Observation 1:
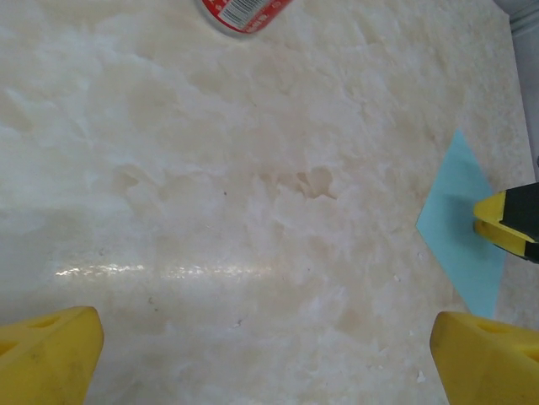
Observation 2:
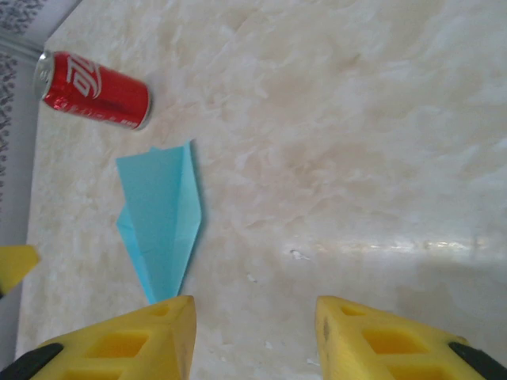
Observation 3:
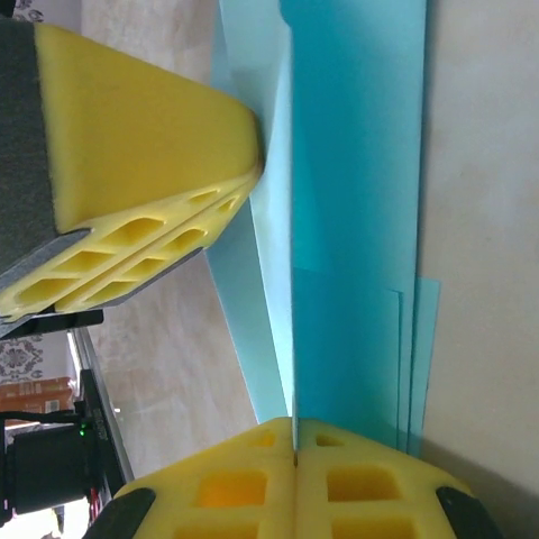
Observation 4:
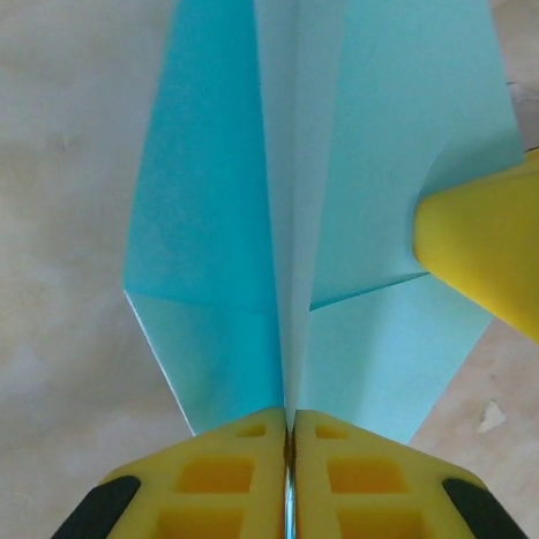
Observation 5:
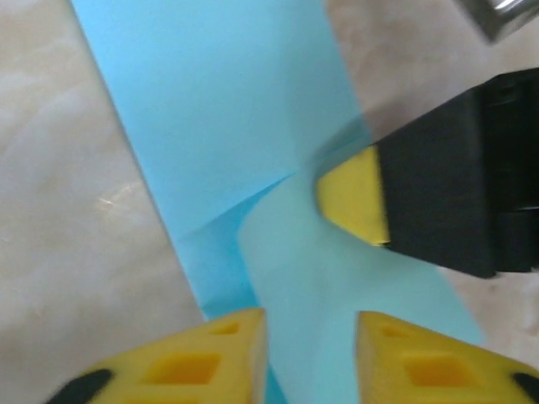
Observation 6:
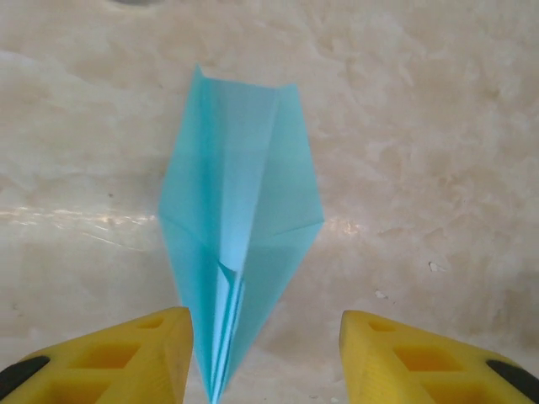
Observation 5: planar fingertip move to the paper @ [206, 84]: left 0.038 m, up 0.039 m
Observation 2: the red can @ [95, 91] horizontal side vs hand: left
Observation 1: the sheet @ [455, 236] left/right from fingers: right 0.230 m
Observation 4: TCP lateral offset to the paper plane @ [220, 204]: left 0.017 m
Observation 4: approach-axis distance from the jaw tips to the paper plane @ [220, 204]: 0.032 m
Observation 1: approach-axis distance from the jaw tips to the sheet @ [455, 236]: 0.275 m
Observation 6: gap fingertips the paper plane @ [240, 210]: 0.122 m
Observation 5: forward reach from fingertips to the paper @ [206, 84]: 0.077 m
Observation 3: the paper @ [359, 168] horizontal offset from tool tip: right 0.013 m
